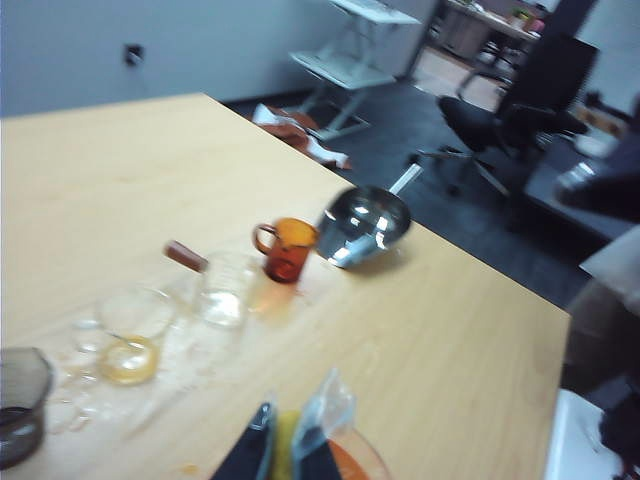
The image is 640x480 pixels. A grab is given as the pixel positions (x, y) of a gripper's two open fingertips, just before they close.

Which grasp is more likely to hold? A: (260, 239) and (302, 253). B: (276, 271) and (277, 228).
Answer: B

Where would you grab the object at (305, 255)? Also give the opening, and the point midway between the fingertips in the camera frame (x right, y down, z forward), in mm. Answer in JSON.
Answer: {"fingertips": [[247, 233], [315, 259]], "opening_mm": 88, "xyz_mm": [-58, 6, 554]}

